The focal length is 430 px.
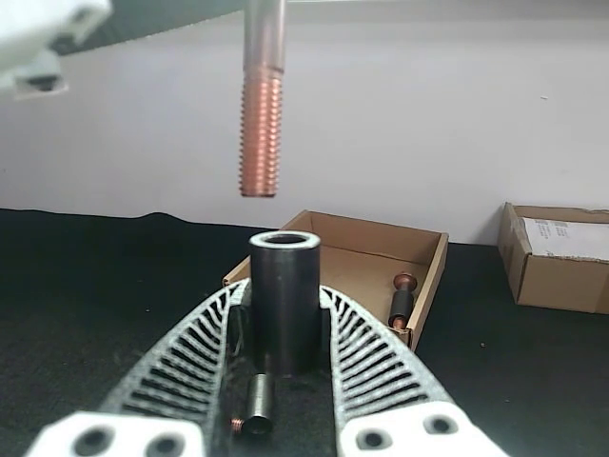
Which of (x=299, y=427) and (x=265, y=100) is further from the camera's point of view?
(x=299, y=427)

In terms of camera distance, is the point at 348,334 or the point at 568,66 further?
the point at 568,66

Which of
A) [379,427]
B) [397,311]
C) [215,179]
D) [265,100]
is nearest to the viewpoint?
[379,427]

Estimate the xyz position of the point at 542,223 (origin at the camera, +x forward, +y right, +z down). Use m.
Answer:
(0.417, 0.233, 0.001)

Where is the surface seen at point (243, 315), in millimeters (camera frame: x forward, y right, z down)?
(119, -16, 26)

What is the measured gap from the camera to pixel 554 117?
1.333 ft

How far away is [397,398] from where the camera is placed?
3.35 inches

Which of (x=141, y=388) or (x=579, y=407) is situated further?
(x=579, y=407)

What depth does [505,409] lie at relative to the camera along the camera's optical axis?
27.6 cm

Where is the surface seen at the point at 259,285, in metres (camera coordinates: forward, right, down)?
(0.118, -0.011, 0.017)

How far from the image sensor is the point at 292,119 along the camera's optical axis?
0.463 meters

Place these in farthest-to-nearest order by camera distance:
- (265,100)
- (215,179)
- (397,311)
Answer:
(215,179) → (397,311) → (265,100)

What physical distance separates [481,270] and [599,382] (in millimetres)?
145

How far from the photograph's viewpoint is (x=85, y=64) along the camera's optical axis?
1.617 feet

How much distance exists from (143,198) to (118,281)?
0.152 meters

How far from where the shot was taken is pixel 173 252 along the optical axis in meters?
0.479

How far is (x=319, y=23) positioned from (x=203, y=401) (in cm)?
40.2

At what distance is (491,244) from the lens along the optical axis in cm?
46.8

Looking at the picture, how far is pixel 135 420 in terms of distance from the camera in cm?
7.7

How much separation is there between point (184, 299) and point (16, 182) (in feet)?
1.195

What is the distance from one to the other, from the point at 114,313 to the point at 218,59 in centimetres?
27.2

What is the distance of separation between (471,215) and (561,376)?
199 mm

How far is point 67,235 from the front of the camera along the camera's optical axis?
1.750 ft
